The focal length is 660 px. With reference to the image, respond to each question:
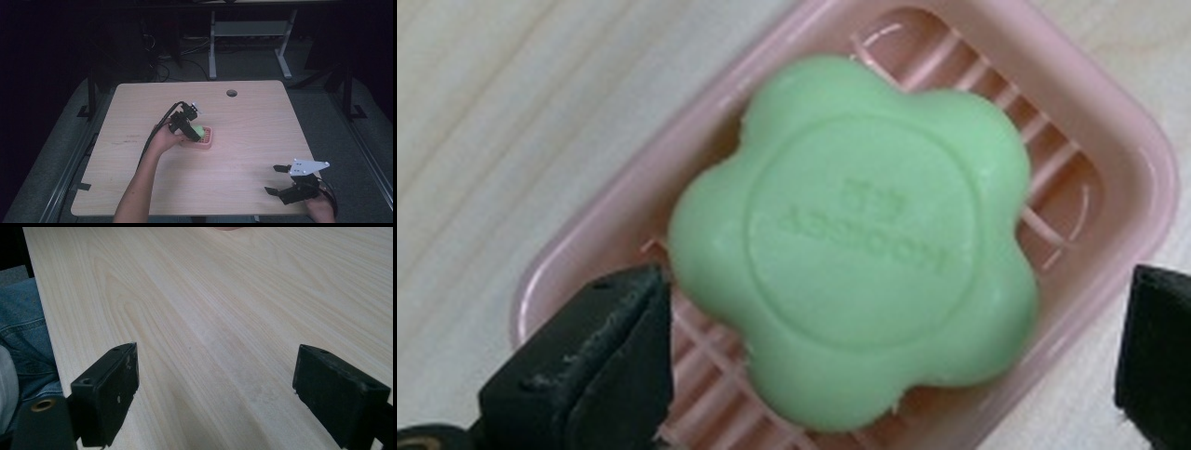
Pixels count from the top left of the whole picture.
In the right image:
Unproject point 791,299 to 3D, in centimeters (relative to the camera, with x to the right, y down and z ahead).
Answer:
(0.0, 1.2, 10.7)

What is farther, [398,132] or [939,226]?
[398,132]

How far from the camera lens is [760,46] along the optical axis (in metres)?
0.137

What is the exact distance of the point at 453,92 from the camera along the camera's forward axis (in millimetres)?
172

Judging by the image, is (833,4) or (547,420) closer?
(547,420)

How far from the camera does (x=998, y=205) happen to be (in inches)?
4.29

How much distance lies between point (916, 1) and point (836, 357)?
86 millimetres

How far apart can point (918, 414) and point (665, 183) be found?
2.71 inches

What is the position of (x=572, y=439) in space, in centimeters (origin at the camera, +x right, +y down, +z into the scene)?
(-2.2, 2.2, 6.7)

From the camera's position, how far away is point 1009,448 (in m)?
0.151

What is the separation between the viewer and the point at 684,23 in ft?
0.563

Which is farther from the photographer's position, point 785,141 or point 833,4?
point 833,4

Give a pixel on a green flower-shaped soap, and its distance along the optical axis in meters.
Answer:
(855, 244), 0.107 meters

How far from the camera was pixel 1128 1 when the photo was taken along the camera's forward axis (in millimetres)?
166

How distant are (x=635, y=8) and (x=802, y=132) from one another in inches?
3.30

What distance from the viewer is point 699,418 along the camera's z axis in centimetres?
13.9

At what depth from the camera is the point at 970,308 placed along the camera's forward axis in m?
0.105

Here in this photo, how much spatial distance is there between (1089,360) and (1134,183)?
0.047 metres
